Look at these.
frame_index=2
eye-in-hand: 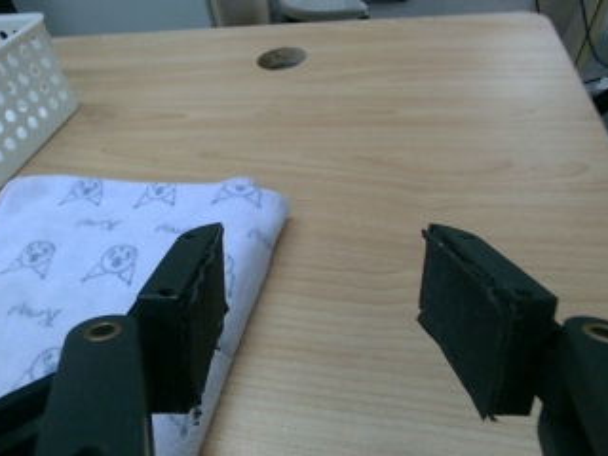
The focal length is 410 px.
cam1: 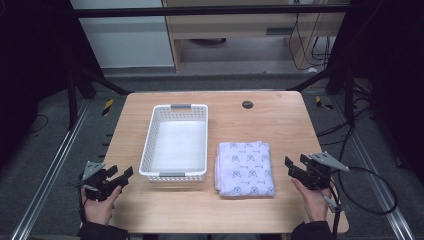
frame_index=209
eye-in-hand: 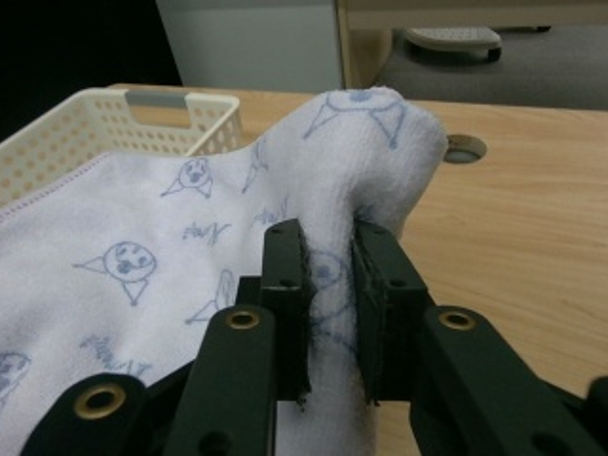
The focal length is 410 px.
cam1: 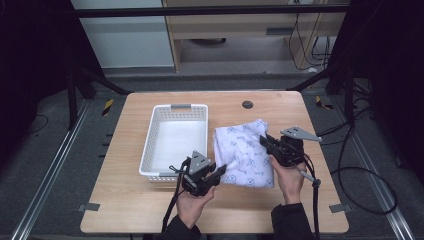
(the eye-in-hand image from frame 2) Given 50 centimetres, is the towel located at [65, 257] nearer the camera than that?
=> yes
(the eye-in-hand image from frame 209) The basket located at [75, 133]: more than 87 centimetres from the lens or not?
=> no
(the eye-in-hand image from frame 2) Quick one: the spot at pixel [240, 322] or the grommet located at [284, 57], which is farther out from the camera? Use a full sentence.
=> Comparing how far the grommet located at [284, 57] and the spot at pixel [240, 322] are from the camera, the farther is the grommet located at [284, 57].
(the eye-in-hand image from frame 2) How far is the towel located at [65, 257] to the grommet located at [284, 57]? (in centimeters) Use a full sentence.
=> Measured point to point, the towel located at [65, 257] and the grommet located at [284, 57] are 28.4 centimetres apart.
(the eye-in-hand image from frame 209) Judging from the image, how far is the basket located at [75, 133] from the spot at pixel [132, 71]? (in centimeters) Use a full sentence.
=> The distance of the basket located at [75, 133] from the spot at pixel [132, 71] is about 103.6 centimetres.
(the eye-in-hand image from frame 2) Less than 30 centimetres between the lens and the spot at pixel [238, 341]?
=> yes
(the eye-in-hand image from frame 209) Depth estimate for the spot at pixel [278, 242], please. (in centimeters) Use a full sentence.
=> The depth of the spot at pixel [278, 242] is 8.9 centimetres.
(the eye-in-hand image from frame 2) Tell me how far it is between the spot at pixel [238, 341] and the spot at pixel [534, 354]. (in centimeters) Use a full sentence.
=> The distance separating the spot at pixel [238, 341] and the spot at pixel [534, 354] is roughly 14.1 centimetres.
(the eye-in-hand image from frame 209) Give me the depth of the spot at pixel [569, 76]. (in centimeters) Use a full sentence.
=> The spot at pixel [569, 76] sits 151.7 centimetres from the camera.
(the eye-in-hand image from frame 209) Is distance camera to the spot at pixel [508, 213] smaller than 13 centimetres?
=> no
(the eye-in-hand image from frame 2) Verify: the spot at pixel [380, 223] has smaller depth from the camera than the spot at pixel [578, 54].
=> yes
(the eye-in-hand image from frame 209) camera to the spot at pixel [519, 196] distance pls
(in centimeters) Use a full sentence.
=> The spot at pixel [519, 196] is at a depth of 33.5 centimetres.
